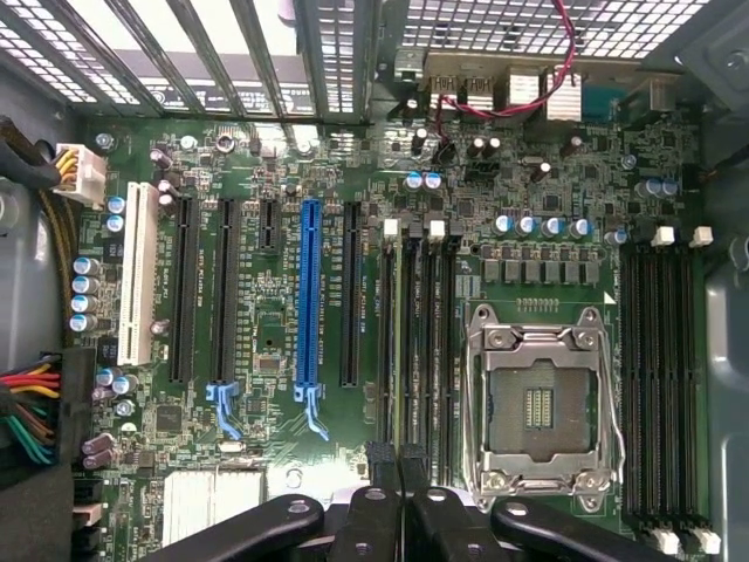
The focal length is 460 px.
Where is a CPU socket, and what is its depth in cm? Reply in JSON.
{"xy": [542, 433], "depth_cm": 23.0}
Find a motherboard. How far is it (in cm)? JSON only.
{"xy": [480, 299], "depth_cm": 23.6}
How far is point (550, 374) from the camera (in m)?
0.232
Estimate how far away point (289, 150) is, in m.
0.236
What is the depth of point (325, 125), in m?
0.238
